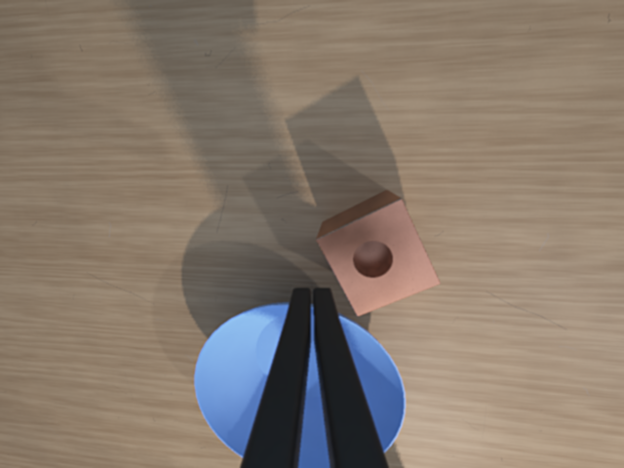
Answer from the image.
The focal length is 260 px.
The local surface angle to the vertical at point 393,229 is 90°.
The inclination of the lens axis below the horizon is 74°.
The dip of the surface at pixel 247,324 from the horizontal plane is 51°.
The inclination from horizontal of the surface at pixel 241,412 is 55°.
